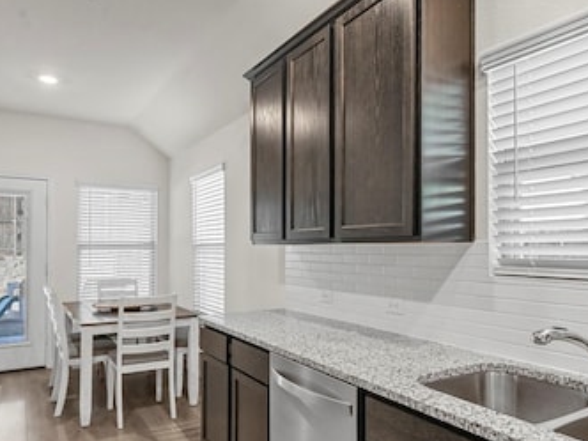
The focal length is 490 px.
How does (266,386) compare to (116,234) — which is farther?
(116,234)

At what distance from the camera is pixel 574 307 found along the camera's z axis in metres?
1.66

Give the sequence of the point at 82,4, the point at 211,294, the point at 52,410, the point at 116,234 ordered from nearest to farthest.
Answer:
1. the point at 82,4
2. the point at 52,410
3. the point at 211,294
4. the point at 116,234

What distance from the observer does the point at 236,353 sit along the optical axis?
8.21 ft

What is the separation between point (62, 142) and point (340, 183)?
14.4 ft

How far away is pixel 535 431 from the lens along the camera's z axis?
3.65ft

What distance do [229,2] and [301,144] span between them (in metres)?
1.10

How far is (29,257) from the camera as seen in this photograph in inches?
209

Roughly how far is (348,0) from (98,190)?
4416mm

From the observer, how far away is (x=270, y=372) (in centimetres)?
217

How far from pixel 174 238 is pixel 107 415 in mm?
2620

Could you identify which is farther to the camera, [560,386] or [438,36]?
[438,36]

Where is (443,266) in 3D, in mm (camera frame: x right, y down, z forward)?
(681, 216, 2185)

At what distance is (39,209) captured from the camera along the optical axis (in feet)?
17.7

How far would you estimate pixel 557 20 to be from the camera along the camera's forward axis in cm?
177

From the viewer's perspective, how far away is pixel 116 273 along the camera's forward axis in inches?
232

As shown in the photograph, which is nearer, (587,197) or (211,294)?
(587,197)

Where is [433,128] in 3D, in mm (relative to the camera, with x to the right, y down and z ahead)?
(544, -352, 1923)

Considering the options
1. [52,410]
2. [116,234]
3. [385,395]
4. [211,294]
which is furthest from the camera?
[116,234]

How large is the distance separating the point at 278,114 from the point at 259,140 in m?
0.30

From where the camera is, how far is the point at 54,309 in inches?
154

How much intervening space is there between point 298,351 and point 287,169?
1147mm

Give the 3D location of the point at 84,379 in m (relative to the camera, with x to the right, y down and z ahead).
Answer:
(-1.57, 1.21, 3.58)
